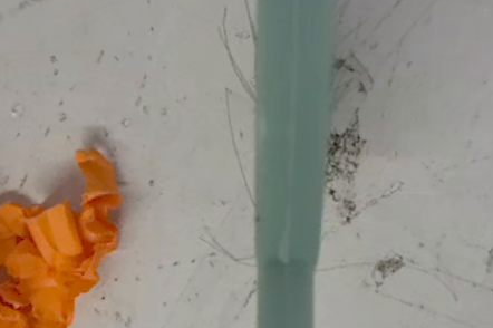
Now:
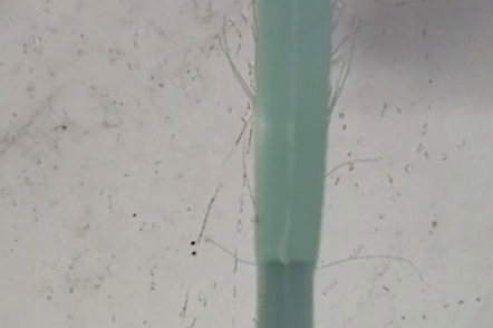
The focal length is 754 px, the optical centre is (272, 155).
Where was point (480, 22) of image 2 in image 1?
out of view
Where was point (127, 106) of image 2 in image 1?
out of view
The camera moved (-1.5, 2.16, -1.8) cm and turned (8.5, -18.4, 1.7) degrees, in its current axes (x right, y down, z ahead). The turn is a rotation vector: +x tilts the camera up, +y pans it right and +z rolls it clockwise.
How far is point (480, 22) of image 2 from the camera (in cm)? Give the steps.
In image 1: out of view, so can't triangulate
Estimated depth ≈ 24.7 cm
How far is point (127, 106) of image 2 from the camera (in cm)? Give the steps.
In image 1: out of view, so can't triangulate
Estimated depth ≈ 29.7 cm
